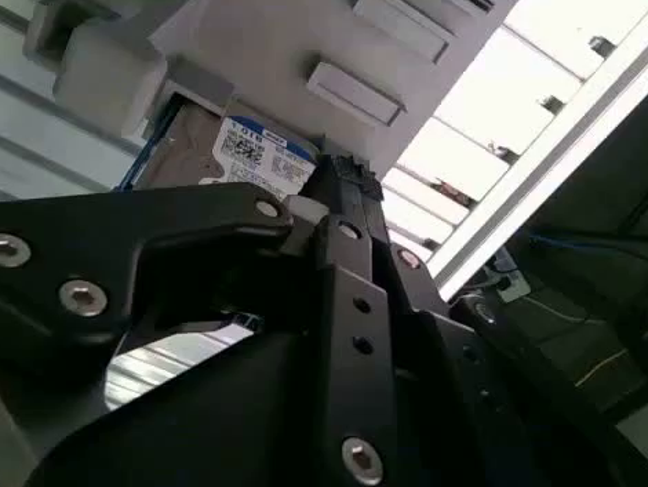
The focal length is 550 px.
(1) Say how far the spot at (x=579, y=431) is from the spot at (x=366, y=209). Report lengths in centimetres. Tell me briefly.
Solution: About 7 centimetres apart.
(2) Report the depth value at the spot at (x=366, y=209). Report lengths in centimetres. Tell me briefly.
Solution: Estimated at 14 centimetres.
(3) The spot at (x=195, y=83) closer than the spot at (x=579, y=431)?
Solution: no
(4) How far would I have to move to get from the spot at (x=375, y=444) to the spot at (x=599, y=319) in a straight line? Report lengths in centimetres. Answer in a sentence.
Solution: The distance is about 161 centimetres.
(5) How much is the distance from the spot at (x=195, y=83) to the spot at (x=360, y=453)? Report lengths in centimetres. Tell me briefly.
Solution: Best guess: 25 centimetres.
